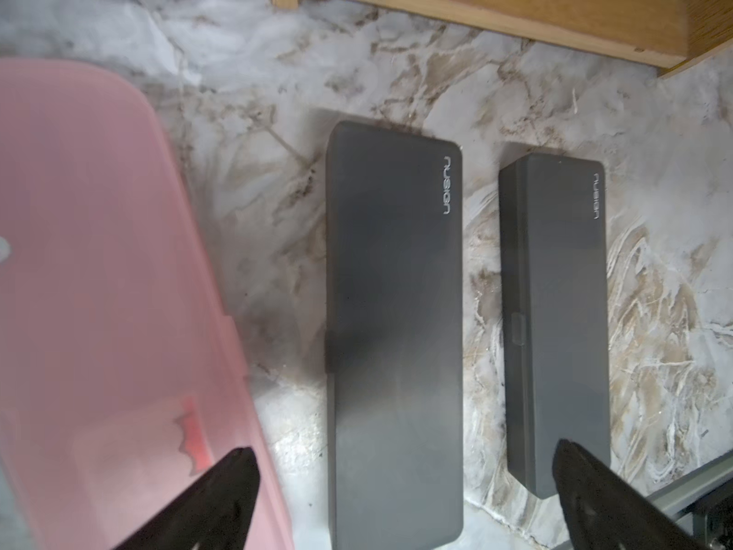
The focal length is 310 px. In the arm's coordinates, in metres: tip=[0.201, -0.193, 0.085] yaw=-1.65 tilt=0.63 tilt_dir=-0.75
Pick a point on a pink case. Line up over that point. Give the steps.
Pink case: at (110, 365)
Spot straight below the gripper: (360, 405)
Offset right in the image ~ -0.090 m
Offset up in the image ~ 0.024 m
Image right, in the arm's axes = (cos(yaw), sin(yaw)) = (cos(-1.65), sin(-1.65)) = (-0.079, -0.997)
Image up, in the arm's axes = (-sin(yaw), cos(yaw)) = (0.997, -0.079)
Move = offset right * image right + offset up * image up = -0.090 * (-0.079, -0.997) + 0.024 * (0.997, -0.079) = (0.031, 0.088) m
New position = tip + move = (0.201, -0.193) + (0.031, 0.088) = (0.232, -0.105) m
Distance to move = sqrt(0.031**2 + 0.088**2) = 0.093 m
Lined up already (within 0.02 m)? 0.093 >= 0.02, so no
